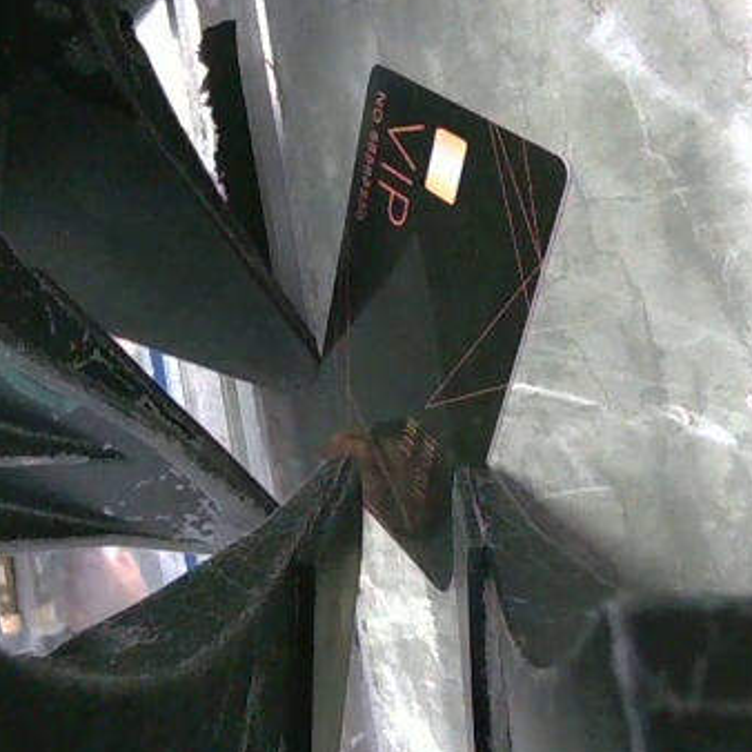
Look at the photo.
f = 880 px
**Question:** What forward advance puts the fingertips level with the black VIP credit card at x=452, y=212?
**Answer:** Approx. 33 millimeters.

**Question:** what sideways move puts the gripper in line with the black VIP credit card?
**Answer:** Right by 5 millimeters.

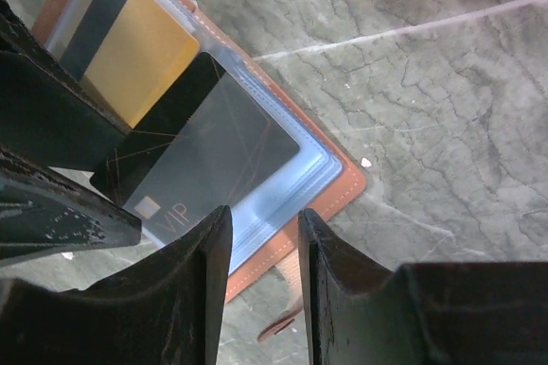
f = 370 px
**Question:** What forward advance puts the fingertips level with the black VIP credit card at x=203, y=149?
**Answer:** Approx. 28 millimeters.

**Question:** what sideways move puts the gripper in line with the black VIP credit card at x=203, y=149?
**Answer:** Left by 30 millimeters.

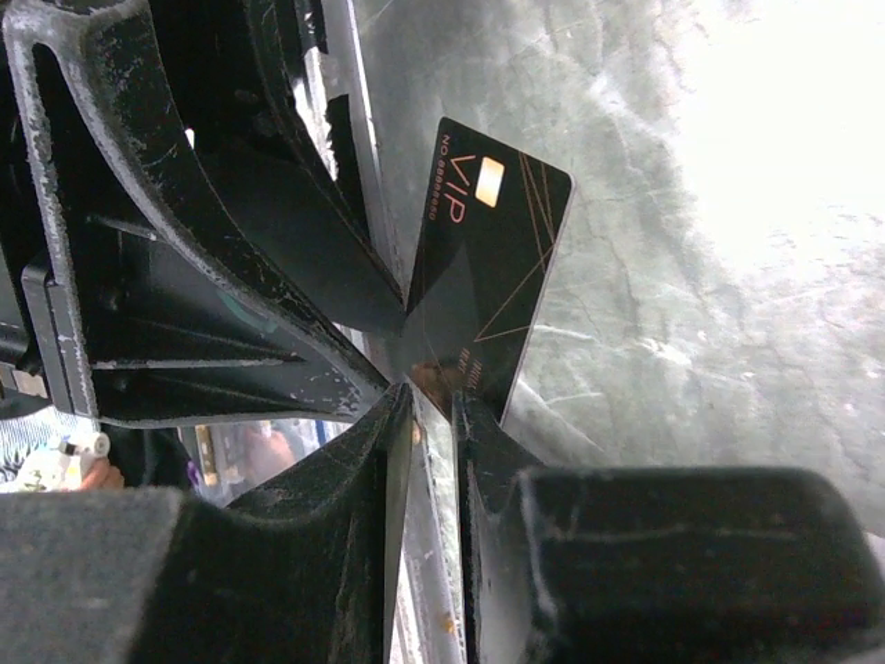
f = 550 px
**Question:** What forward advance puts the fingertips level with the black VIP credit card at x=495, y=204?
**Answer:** Approx. 31 millimeters.

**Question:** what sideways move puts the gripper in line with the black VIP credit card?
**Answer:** Right by 14 millimeters.

